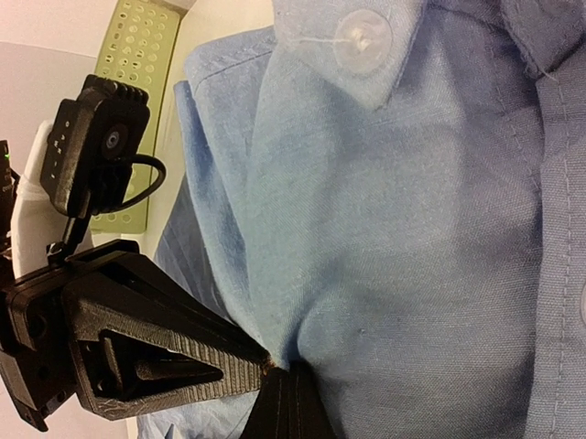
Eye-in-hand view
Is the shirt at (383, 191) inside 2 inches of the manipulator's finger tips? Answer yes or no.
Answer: no
